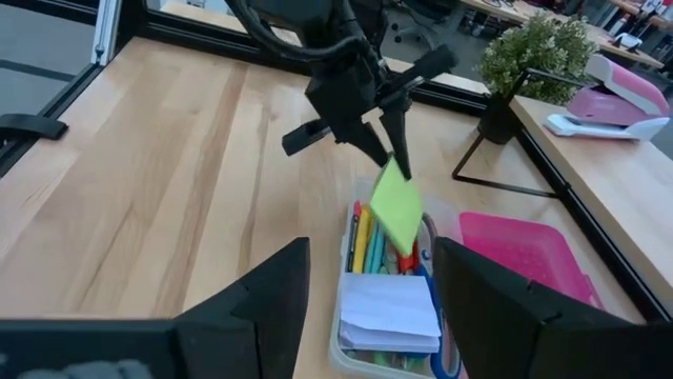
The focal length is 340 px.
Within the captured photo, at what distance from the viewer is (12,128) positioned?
348 millimetres

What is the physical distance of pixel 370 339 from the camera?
0.260 meters

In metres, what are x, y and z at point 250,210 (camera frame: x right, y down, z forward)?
(-0.095, 0.022, 0.372)

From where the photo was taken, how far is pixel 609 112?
36.8 cm

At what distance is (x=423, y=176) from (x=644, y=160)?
25.7 centimetres

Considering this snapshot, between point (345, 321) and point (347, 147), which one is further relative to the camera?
point (347, 147)

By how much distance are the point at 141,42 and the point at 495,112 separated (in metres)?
0.619

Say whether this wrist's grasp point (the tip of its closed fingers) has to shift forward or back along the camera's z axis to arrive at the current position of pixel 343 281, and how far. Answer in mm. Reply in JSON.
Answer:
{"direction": "forward", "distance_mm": 191}

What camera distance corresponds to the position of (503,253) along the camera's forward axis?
428mm

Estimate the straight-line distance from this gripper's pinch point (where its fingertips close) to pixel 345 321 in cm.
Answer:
17.3

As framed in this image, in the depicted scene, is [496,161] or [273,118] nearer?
[273,118]

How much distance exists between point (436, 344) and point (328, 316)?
99 mm

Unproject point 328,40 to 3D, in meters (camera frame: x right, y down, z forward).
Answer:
(-0.008, -0.131, 0.297)

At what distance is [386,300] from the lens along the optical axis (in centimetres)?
27.7

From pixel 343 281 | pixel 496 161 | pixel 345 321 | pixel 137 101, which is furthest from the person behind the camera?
pixel 496 161

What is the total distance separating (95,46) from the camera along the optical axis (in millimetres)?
473

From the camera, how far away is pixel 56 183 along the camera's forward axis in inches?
12.86

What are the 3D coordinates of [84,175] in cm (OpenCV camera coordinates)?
(-25.7, -1.5, 34.2)

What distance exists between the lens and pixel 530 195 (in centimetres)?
55.2

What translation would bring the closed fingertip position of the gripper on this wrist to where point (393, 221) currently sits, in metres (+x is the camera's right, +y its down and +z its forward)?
(0.038, 0.009, 0.186)

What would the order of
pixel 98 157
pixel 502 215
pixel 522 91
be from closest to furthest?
pixel 98 157 < pixel 502 215 < pixel 522 91

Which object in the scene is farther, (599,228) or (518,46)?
(518,46)

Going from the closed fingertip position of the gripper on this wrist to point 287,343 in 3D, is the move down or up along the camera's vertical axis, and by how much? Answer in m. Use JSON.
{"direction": "down", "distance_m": 0.017}

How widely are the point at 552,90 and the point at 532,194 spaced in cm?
16.7

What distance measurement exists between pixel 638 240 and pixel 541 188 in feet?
1.078

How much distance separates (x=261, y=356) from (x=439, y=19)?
3344mm

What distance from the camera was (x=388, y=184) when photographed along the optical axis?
0.311 meters
